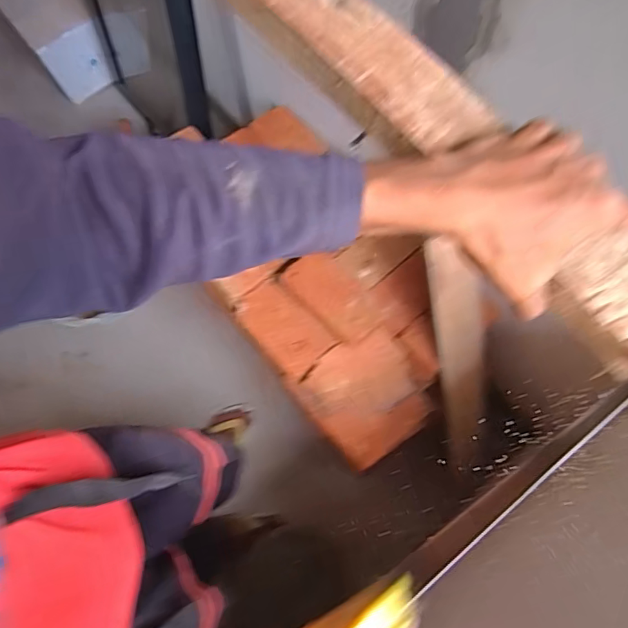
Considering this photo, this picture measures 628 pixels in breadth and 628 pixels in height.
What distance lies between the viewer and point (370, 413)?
36.90 inches

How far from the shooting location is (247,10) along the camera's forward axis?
0.346m

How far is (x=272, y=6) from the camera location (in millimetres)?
323

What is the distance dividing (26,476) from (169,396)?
93.5cm

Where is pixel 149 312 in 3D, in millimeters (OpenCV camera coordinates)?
(-462, -4, 1364)

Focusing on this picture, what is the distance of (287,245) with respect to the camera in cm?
26.5

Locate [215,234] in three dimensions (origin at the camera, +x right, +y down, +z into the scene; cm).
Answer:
(-5.2, -4.2, 25.7)

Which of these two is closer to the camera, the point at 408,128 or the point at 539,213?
the point at 539,213

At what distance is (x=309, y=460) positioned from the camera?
4.025 ft

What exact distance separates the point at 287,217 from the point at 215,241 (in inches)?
1.65

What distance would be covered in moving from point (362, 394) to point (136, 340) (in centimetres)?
74.7

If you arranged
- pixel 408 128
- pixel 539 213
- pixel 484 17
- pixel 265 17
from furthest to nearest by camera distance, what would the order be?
pixel 484 17 > pixel 265 17 > pixel 408 128 > pixel 539 213

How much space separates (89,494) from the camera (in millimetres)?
433

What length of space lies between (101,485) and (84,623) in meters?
0.112

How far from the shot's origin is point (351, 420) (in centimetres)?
94.0

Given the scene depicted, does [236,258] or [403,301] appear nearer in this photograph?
[236,258]

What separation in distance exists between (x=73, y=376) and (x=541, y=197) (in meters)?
1.352

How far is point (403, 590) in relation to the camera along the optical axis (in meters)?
0.230

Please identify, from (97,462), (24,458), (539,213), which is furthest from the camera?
(97,462)

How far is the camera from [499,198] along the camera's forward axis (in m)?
0.256

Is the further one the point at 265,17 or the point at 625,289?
the point at 265,17

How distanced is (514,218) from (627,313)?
0.302 feet

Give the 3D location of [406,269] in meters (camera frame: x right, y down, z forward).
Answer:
(0.187, -0.090, 0.977)
